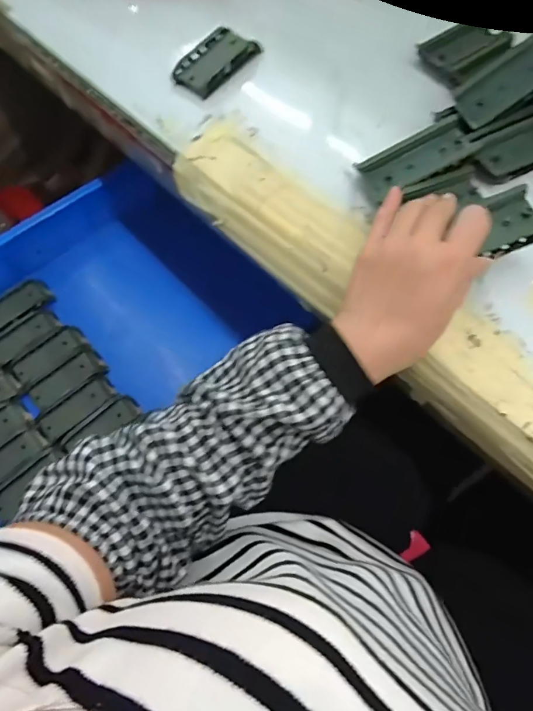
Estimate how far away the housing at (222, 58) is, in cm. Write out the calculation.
Edge pixels: (182, 87), (242, 37)
Physical span ≈ 8.0 cm
Span in pixels = √((242 - 182)² + (87 - 37)²) = 78 px
Focal length ≈ 430 px
Distance = focal length × physical span / span in pixels = 430 × 8.0 / 78 = 44.1 cm
